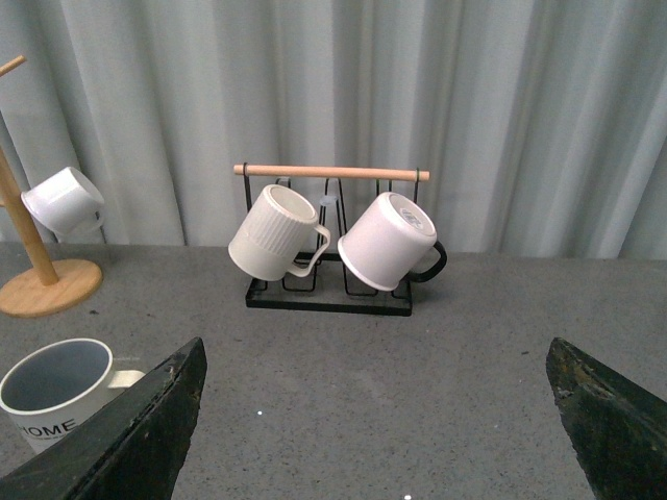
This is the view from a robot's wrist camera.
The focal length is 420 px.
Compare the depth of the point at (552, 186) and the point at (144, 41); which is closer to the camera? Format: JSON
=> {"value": "point at (144, 41)"}
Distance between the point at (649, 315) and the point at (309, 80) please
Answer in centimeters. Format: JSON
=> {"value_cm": 56.8}
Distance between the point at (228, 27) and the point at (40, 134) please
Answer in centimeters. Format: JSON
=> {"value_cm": 32.6}
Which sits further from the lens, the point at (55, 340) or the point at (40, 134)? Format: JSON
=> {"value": "point at (40, 134)"}
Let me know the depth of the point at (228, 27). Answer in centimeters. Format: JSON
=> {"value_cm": 53.4}
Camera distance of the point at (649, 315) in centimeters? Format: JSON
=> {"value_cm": 55.8}
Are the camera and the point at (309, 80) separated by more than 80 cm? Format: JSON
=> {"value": false}
